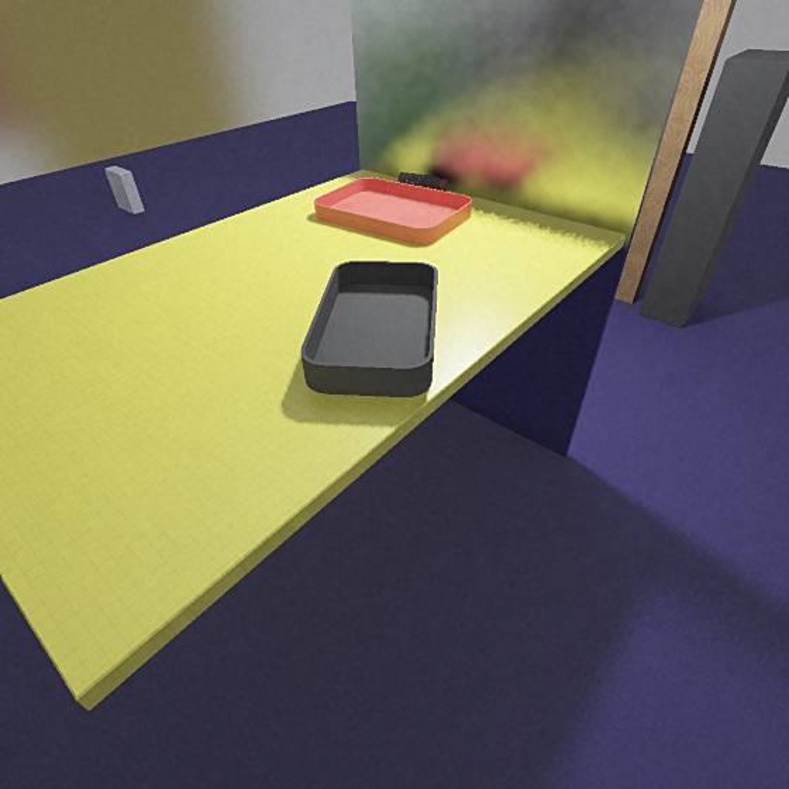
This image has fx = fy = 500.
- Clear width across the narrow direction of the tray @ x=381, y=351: 18.1 cm
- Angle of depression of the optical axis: 40°
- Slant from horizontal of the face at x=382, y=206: 0°
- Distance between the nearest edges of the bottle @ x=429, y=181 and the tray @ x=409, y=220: 4.3 cm
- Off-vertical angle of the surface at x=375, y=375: 1°
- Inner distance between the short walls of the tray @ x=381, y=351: 31.8 cm
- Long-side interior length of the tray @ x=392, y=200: 34.2 cm
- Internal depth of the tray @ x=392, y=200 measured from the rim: 3.5 cm
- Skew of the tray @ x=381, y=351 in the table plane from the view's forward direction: 6°
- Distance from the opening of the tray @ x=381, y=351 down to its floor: 4.7 cm
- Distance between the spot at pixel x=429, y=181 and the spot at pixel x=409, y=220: 20.7 cm
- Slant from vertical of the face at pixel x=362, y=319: 90°
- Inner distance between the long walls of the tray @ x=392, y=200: 23.4 cm
